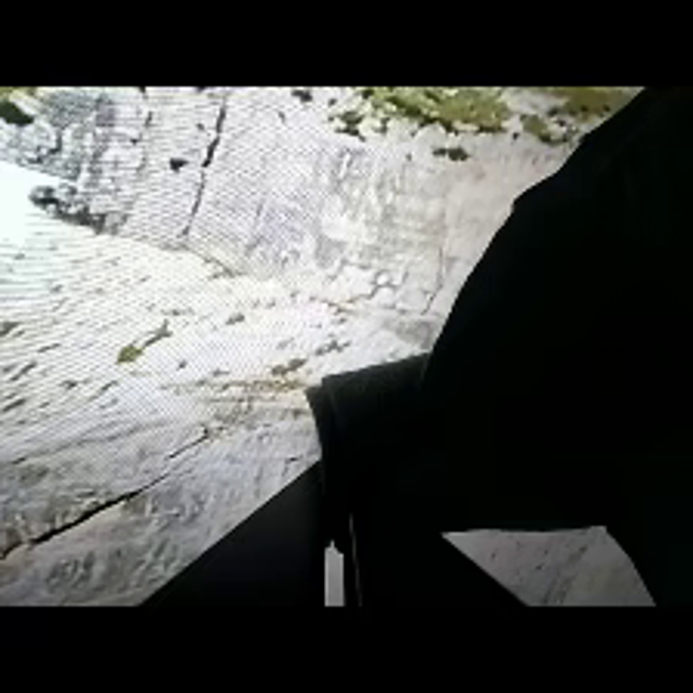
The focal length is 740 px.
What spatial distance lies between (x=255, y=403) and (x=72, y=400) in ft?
0.21

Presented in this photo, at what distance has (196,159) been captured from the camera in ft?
0.79

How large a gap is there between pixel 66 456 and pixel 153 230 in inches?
3.48

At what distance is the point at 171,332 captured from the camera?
0.851ft

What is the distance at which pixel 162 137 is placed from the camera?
0.23 meters

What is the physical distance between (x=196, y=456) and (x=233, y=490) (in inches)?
0.85

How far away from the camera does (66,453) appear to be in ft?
0.88

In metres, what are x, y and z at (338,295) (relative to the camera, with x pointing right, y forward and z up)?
(0.006, 0.269, 0.023)

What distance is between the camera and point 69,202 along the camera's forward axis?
0.24 m

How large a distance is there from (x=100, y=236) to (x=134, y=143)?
0.105ft

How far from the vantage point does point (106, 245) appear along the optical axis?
0.24 meters

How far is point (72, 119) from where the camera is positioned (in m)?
0.23

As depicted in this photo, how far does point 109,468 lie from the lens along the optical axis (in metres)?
0.27

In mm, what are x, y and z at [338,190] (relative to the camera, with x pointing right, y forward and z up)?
(5, 254, 58)

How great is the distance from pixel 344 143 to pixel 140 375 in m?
0.11

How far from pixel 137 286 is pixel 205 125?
5.8cm

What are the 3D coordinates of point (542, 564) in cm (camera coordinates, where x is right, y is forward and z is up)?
(10.4, 35.1, -9.7)

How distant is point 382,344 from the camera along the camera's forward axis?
28.1cm
